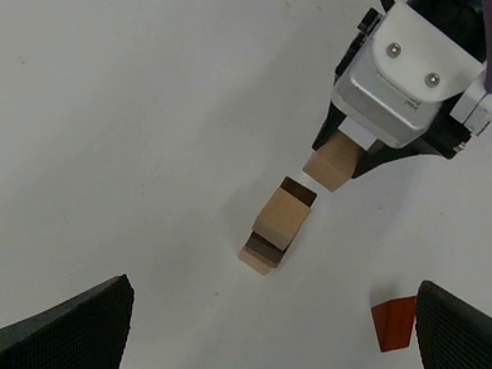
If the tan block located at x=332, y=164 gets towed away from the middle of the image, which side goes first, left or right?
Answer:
right
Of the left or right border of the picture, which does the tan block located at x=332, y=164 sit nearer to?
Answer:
right
